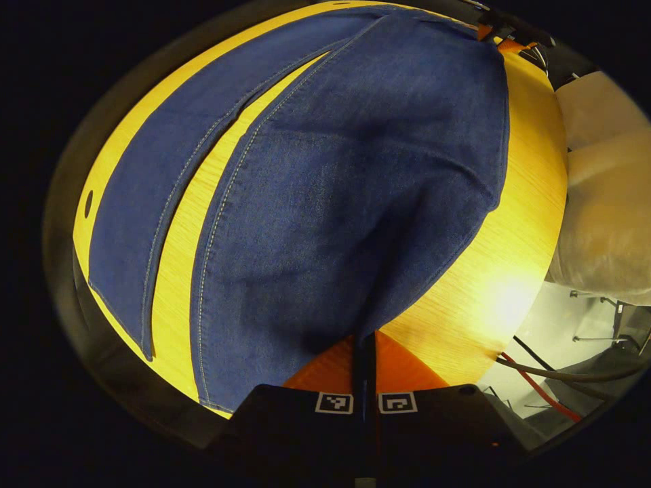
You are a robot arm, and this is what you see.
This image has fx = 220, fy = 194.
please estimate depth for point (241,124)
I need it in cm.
15.4cm
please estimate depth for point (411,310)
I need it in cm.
13.0cm
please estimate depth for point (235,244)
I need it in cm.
14.7cm
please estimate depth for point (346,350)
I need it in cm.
10.9cm
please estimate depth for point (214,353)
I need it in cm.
15.5cm
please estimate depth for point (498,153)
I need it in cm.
11.4cm
